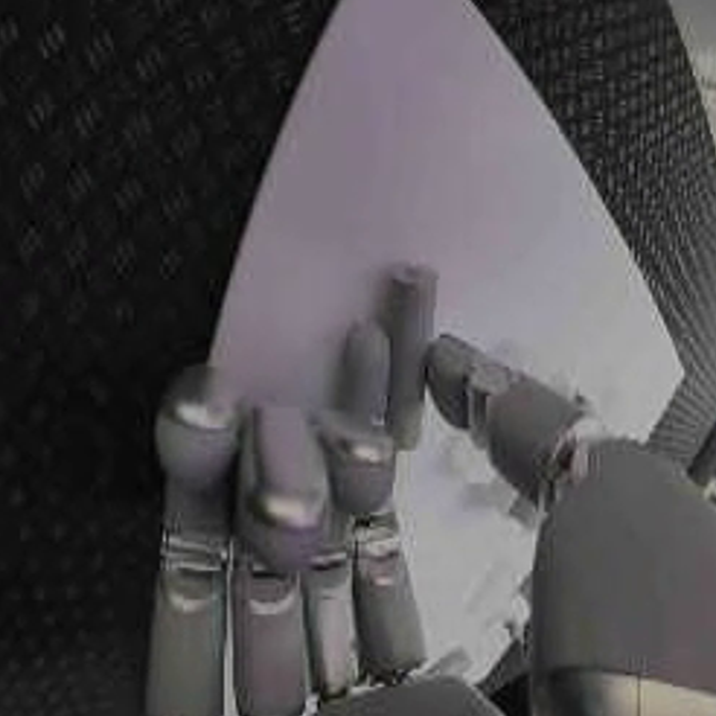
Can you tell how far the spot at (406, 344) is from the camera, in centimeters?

about 13.2cm

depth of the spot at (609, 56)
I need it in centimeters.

about 12.3cm

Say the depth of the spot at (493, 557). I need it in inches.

about 9.5in

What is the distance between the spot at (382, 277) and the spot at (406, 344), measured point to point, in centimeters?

about 2.0cm

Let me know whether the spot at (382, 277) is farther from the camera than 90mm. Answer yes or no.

yes

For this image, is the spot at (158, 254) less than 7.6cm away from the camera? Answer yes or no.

no

